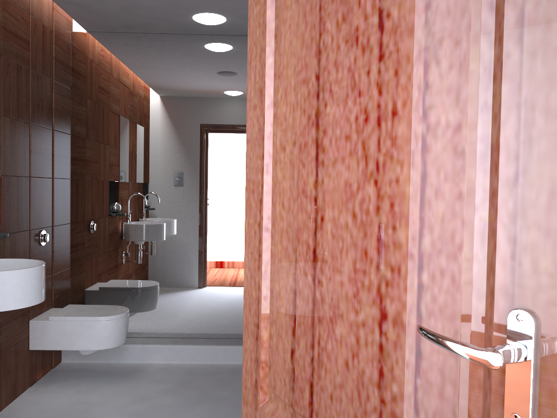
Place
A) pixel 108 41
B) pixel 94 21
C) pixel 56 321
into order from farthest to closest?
pixel 108 41 → pixel 94 21 → pixel 56 321

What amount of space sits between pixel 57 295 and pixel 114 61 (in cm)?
167

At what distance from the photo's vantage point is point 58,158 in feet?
11.2

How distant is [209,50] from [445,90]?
332 cm

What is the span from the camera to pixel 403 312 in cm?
58

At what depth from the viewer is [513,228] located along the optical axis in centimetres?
45

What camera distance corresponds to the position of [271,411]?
0.89m

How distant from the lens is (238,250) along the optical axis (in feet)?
12.1

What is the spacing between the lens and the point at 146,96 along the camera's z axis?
3.62m

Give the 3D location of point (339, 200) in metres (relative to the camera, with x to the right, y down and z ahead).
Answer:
(0.08, -0.01, 0.70)

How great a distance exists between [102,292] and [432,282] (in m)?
3.48

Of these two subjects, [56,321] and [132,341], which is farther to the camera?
[132,341]

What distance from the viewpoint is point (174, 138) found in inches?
143

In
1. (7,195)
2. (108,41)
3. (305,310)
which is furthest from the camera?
(108,41)

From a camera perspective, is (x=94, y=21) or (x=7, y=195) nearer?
(x=7, y=195)

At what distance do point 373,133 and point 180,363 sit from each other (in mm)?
3222

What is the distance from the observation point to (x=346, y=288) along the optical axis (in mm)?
686

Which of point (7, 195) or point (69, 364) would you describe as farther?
point (69, 364)

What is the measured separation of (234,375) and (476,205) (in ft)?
10.1

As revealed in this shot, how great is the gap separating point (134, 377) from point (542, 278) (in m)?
3.23

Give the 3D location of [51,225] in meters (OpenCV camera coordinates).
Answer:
(-1.49, 0.10, 3.32)

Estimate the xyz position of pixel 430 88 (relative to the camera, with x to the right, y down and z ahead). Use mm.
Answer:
(163, -129, 544)

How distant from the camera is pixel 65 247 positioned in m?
3.55
